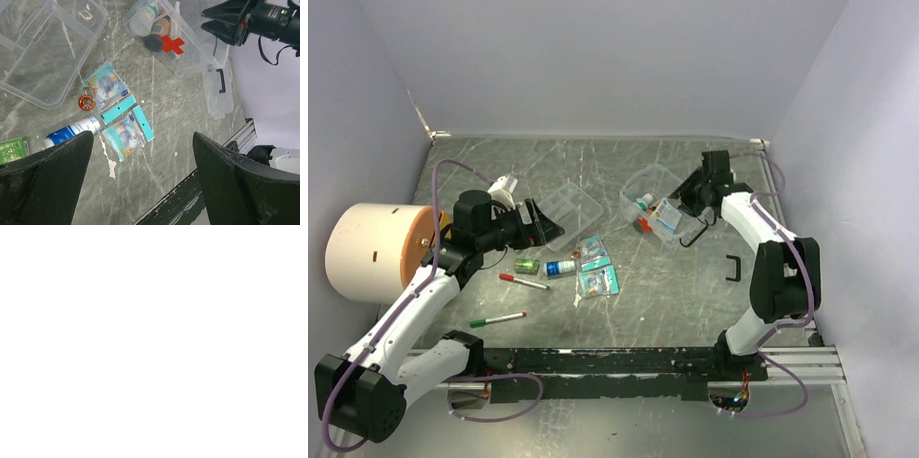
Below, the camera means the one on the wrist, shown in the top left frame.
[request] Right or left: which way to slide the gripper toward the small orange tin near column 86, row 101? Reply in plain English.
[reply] The small orange tin near column 86, row 101 lies to the gripper's left.
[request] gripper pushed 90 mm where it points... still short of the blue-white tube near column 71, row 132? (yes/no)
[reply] no
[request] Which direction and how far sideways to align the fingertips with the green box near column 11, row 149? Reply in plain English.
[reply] The side offset from the fingertips to the green box near column 11, row 149 works out to 176 mm left.
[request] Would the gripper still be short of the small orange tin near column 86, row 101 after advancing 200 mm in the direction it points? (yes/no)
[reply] no
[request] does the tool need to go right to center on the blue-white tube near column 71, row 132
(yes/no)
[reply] no
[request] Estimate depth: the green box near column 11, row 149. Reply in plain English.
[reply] The camera is separated from the green box near column 11, row 149 by 230 mm.
